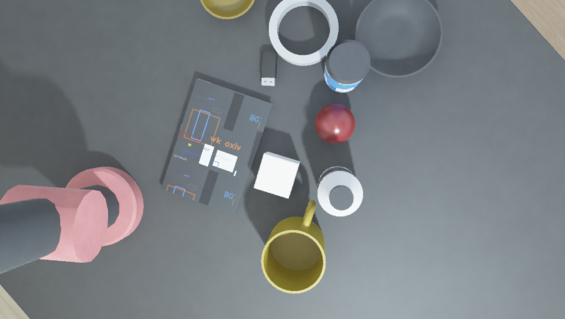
Estimate the distance between the camera and the mug at pixel x=294, y=254. Answer in meters. Tell me briefly. -> Somewhere near 0.701 metres.
Estimate the distance between the camera and point x=506, y=213. Answer in meters. Tell me briefly. -> Somewhere near 0.676 metres.
Estimate the distance between the camera and point x=306, y=279. Answer in meters. Tell me briefly. -> Somewhere near 0.649 metres.
Estimate the distance between the camera and the bottle at pixel x=339, y=191. Answer in meters. Tell me briefly. -> Somewhere near 0.566 metres.
Estimate the distance between the camera and the can at pixel x=346, y=65. Answer in meters. Tell me briefly. -> Somewhere near 0.548 metres.
Estimate the distance between the camera and the block at pixel x=276, y=174. Answer in meters. Tell me briefly. -> Somewhere near 0.648 metres.
